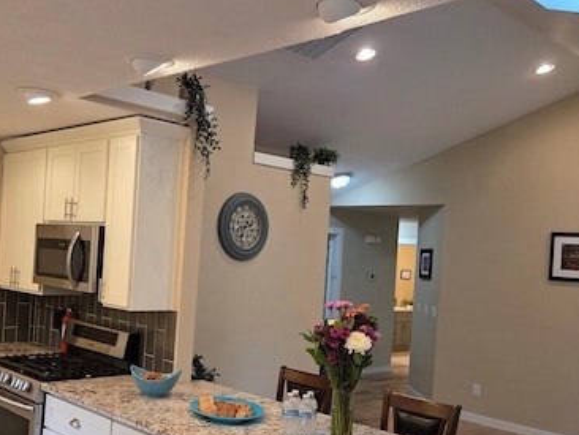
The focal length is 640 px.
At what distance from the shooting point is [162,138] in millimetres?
3497

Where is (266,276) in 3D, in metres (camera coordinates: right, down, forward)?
(-0.19, 0.48, 5.12)

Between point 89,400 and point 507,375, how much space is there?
4.92 meters

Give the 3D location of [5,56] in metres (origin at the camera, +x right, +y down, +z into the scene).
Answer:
(-1.11, -0.63, 2.48)

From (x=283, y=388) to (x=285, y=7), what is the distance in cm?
201

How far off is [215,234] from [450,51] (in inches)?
94.6

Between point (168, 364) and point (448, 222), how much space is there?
4.54 meters

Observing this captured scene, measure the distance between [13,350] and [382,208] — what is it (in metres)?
5.42

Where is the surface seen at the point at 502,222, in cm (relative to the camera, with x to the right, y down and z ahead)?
(220, 6, 681)

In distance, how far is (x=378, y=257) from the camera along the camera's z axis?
945 centimetres

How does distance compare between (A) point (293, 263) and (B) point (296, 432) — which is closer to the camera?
(B) point (296, 432)

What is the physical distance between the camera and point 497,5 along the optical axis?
490 cm

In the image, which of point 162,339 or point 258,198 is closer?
point 162,339

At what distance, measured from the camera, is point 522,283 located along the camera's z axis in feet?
21.6

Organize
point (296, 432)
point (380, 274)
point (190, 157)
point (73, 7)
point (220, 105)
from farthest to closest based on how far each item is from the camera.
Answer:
point (380, 274) > point (220, 105) > point (190, 157) > point (296, 432) > point (73, 7)

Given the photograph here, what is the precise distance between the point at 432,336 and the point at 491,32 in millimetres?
3628

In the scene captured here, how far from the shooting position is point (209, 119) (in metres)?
3.65

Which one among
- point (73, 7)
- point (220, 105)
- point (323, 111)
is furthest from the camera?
point (323, 111)

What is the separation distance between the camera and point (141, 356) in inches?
144

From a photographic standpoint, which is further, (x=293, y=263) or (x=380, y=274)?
(x=380, y=274)

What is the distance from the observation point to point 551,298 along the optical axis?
6352 millimetres

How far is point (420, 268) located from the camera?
26.9 ft

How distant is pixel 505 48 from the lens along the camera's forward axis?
5441 millimetres
